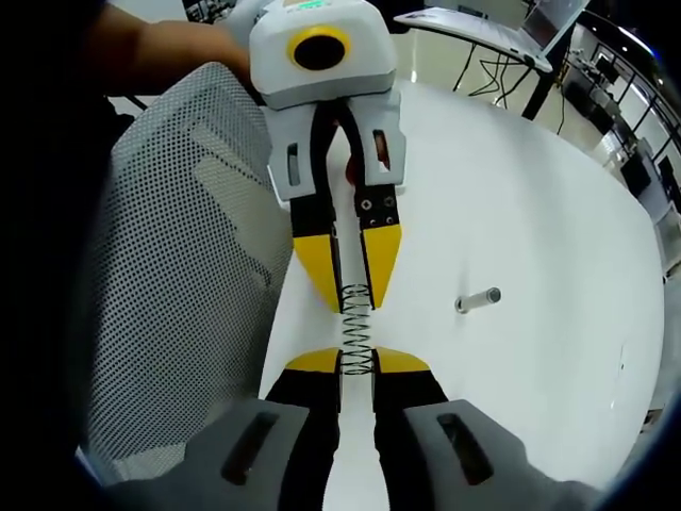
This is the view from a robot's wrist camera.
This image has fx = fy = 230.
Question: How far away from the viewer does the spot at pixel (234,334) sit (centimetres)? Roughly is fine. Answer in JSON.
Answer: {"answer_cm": 19}

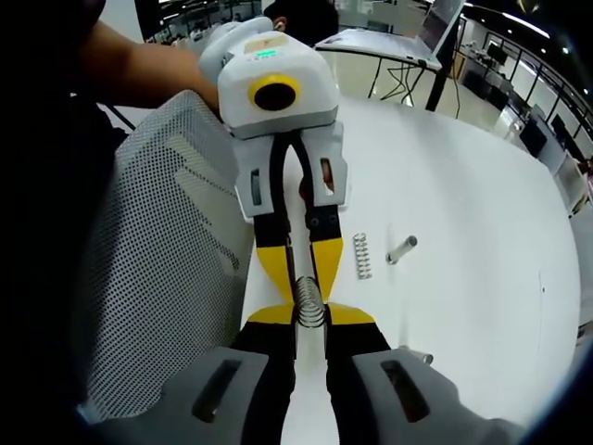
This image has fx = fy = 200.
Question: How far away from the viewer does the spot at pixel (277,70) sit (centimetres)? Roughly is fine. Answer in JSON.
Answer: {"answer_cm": 7}

